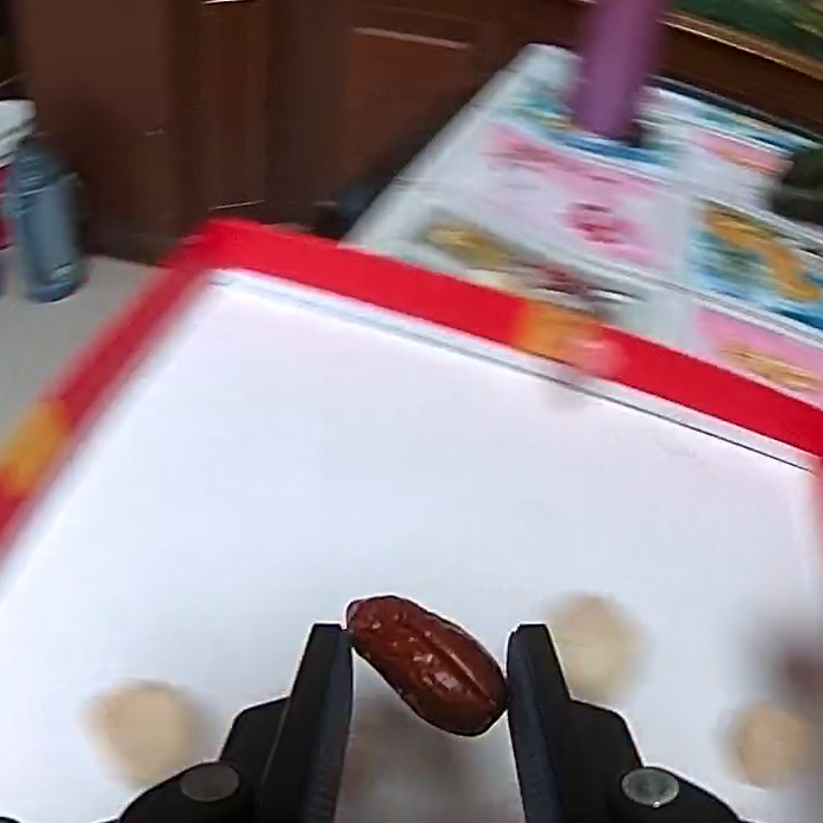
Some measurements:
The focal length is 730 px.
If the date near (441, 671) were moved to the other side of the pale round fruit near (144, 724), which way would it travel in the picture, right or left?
Left
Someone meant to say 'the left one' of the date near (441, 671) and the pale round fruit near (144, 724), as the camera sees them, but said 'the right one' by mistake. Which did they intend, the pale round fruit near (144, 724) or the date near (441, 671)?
The pale round fruit
